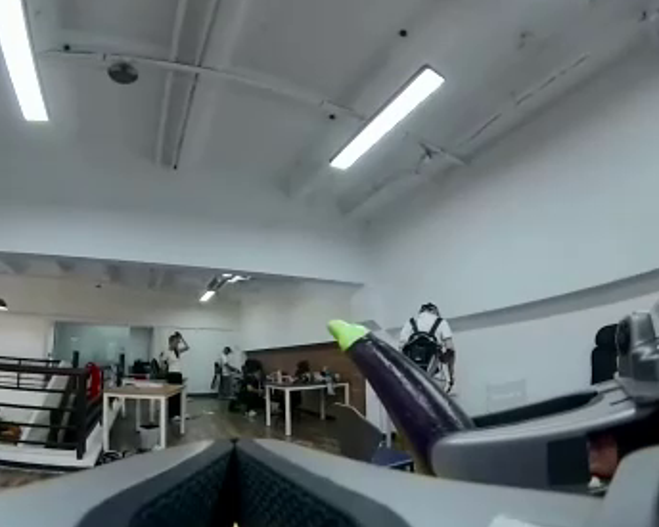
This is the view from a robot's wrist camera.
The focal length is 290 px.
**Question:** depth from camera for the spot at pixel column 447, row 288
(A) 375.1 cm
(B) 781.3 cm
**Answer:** A

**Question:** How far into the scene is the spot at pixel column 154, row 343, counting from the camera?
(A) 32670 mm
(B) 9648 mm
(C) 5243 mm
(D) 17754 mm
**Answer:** C

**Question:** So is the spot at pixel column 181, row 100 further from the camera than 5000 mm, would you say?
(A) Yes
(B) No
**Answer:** B

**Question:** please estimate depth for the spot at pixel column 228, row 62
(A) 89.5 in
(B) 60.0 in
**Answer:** A

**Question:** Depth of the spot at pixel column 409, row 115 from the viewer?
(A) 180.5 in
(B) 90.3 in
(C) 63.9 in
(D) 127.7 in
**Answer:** D

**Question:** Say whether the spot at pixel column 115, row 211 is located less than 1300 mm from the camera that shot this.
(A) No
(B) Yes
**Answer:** A

